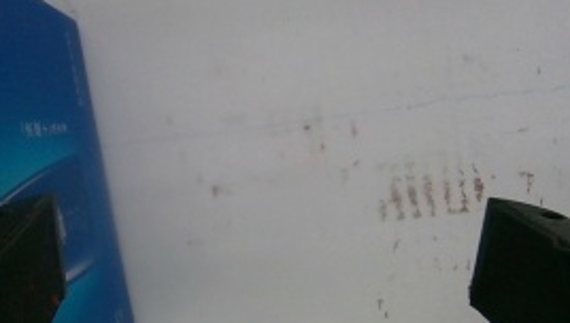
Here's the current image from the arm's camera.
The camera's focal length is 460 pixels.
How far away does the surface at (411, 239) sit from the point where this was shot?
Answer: 0.337 metres
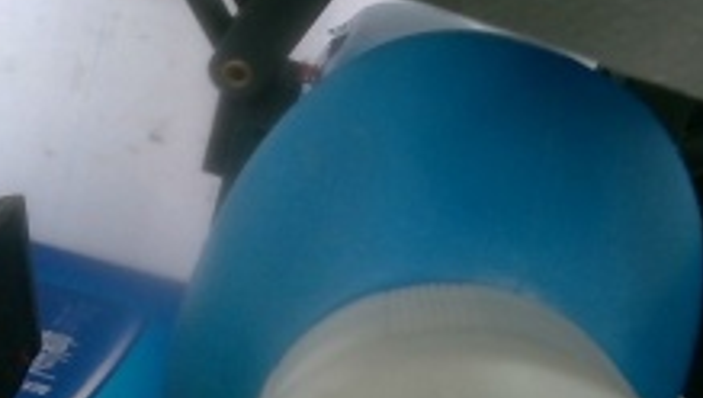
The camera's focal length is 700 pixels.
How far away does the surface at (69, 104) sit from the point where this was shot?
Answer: 0.349 metres
